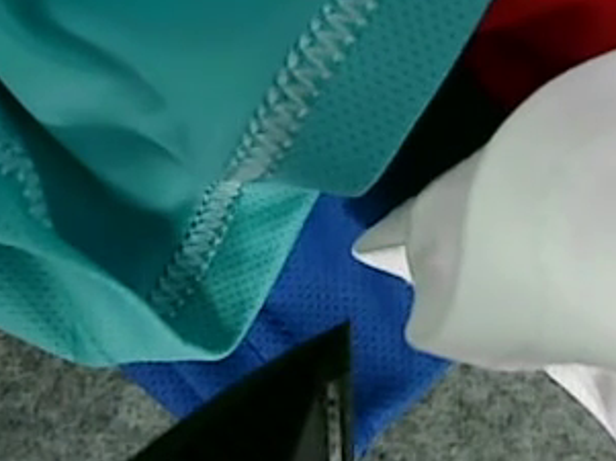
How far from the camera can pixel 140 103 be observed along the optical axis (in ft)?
0.405

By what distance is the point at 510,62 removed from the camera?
0.421ft

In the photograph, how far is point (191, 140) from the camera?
0.123m

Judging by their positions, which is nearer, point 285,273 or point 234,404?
point 234,404

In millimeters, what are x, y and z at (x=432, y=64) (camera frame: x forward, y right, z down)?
(109, 15, -20)

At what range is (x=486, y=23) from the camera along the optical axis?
0.380 ft

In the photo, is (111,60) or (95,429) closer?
(111,60)

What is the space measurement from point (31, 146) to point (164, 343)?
0.034m

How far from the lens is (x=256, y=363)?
15.4 cm

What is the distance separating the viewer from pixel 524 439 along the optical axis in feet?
0.530

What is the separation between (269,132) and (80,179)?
0.125 ft

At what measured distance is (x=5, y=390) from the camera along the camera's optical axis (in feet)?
0.540

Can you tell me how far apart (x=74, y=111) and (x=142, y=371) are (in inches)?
1.96

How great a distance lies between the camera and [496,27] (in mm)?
120

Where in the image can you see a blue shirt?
[287,341]

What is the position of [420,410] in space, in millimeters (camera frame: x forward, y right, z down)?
(162, 20, 31)

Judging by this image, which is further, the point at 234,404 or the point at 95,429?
the point at 95,429

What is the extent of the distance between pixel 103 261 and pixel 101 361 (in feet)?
0.050
